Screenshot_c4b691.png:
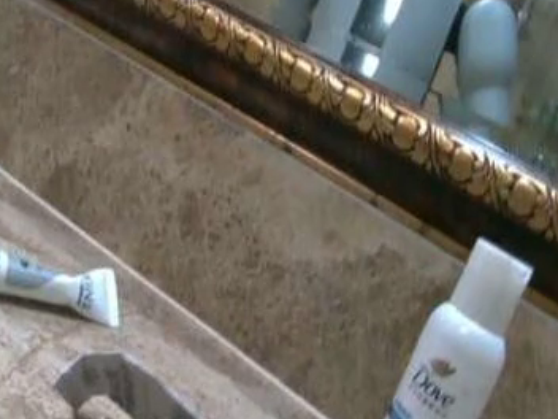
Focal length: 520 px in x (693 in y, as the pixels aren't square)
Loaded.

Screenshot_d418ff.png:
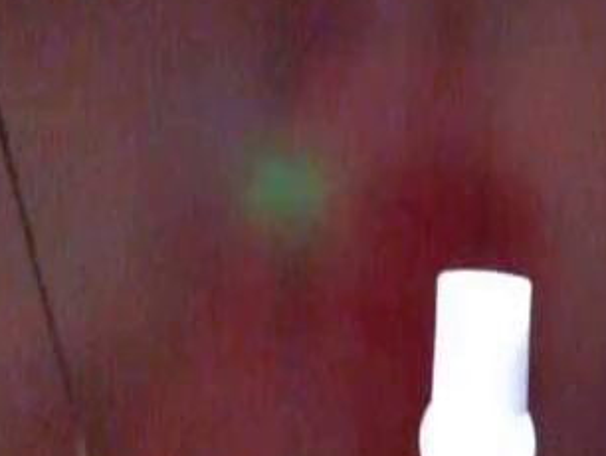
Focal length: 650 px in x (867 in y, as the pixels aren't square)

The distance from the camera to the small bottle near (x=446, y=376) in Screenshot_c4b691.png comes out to 264 mm.
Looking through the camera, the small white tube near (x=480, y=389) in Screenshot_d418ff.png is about 180 mm away.
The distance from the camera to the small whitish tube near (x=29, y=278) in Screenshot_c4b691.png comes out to 295 mm.
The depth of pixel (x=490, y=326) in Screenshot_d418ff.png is 179 mm.
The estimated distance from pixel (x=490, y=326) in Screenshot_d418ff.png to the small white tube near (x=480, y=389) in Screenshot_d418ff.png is 14 mm.
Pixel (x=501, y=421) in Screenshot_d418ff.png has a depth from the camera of 179 mm.
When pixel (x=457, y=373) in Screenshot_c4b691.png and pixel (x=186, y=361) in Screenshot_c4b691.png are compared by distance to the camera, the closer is pixel (x=457, y=373) in Screenshot_c4b691.png.
